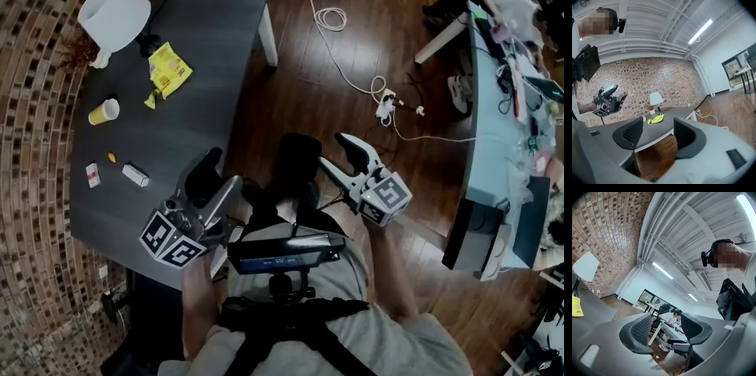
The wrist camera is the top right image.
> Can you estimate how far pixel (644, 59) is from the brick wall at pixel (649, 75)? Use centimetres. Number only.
62.9
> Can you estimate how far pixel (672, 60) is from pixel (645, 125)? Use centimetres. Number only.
236.2
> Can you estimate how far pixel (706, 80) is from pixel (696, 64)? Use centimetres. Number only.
112.1
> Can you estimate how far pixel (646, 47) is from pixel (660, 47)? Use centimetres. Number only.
52.4
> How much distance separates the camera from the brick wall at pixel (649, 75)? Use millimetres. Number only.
1425
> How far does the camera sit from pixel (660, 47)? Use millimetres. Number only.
1599
